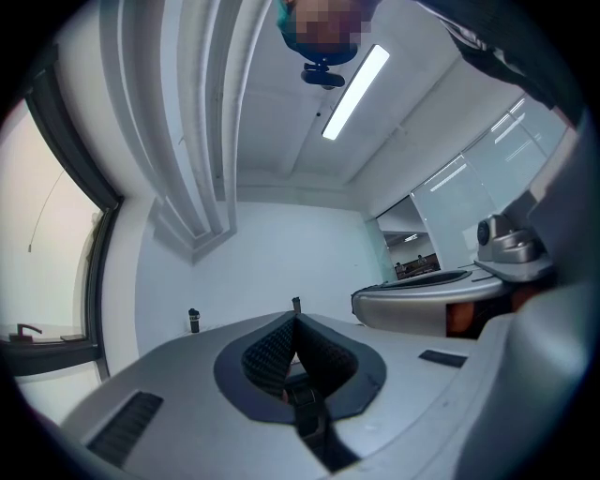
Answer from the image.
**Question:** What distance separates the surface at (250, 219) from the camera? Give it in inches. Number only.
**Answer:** 73.6

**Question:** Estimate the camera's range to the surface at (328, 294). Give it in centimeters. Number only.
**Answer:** 183.6

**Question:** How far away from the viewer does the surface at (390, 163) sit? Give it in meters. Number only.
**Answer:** 2.286

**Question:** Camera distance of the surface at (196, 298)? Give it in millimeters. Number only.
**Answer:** 1268

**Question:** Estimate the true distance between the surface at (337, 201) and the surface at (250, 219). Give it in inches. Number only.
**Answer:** 68.8

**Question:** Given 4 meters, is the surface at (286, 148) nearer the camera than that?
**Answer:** yes

